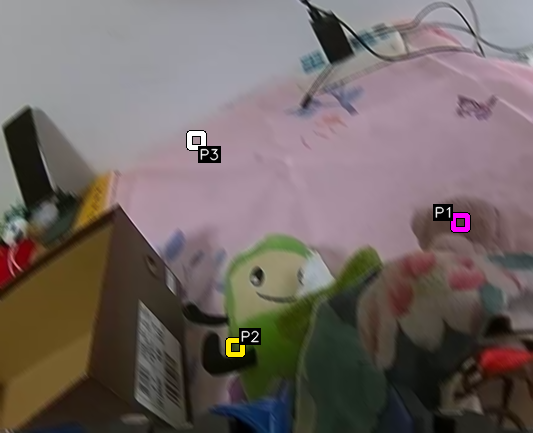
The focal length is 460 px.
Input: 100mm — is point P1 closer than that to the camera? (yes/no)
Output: no
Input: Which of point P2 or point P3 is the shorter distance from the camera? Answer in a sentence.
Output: I'd say point P2.
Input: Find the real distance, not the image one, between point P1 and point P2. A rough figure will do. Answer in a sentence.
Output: The distance is about 163mm.
